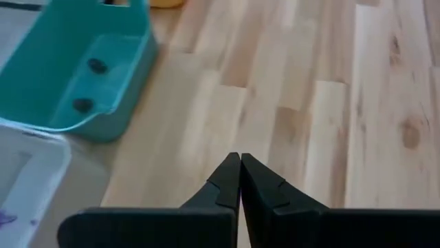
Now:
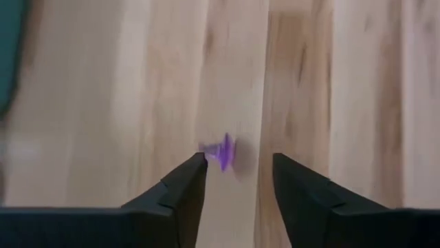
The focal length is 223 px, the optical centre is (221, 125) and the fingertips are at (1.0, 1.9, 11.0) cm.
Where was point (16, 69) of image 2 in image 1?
[131, 115]
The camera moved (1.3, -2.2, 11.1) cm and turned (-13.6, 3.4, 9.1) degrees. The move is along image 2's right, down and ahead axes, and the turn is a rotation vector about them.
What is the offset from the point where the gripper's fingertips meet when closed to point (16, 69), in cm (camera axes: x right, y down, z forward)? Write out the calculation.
Same point in image 1: (131, 115)
Lens distortion: small
Without the rotation = (131, 115) rotated by (13.6, -3.4, -9.1) degrees = (107, 76)
Disparity in x = 107 - 16 = 91 px
Pixels from centre = 107 - 221 = -114 px
Depth = (focal length * move right - pixels from centre * move ahead) / disparity = (223 * 1.3 - (-114) * 11.1) / 91 = (289.9 - (-1265.4)) / 91 = 1555.3 / 91 = 17.1 cm
Right of the camera ≈ -15.9 cm
Down from the camera ≈ -4.3 cm
From the fingertips = (right, down, depth) - fingertips = (-15.9, -4.3, 17.1) - (1.0, 1.9, 11.0) = (-16.9, -6.2, 6.1) cm
Between the fingers? no
